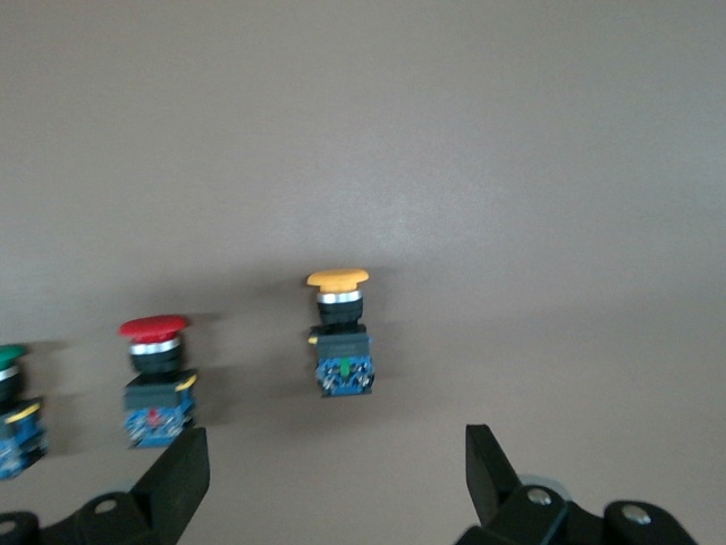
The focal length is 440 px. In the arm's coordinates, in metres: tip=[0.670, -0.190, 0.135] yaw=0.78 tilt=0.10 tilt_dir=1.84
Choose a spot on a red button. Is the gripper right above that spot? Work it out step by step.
Red button: at (150, 329)
Spot straight below the gripper: (338, 361)
Error right in the image ≈ -0.117 m
Error up in the image ≈ 0.024 m
Image right, in the arm's axes = (cos(yaw), sin(yaw)) = (cos(0.78), sin(0.78)) = (0.711, 0.703)
Image up, in the arm's axes = (-sin(yaw), cos(yaw)) = (-0.703, 0.711)
Move = error right × image right + error up × image up = -0.117 × (0.711, 0.703) + 0.024 × (-0.703, 0.711) = (-0.100, -0.065) m
Goal = tip + move = (0.670, -0.190) + (-0.100, -0.065) = (0.570, -0.255) m
Length of the move = √((-0.100)² + (-0.065)²) = 0.119 m
Lined up (within 0.02 m)? 0.119 ≥ 0.02, so no
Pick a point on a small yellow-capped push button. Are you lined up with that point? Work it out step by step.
Small yellow-capped push button: at (336, 281)
Spot straight below the gripper: (338, 361)
Error right in the image ≈ 0.000 m
Error up in the image ≈ 0.052 m
Image right, in the arm's axes = (cos(yaw), sin(yaw)) = (cos(0.78), sin(0.78)) = (0.711, 0.703)
Image up, in the arm's axes = (-sin(yaw), cos(yaw)) = (-0.703, 0.711)
Move = error right × image right + error up × image up = 0.000 × (0.711, 0.703) + 0.052 × (-0.703, 0.711) = (-0.037, 0.037) m
Goal = tip + move = (0.670, -0.190) + (-0.037, 0.037) = (0.633, -0.153) m
Length of the move = √((-0.037)² + 0.037²) = 0.052 m
Lined up (within 0.02 m)? 0.052 ≥ 0.02, so no
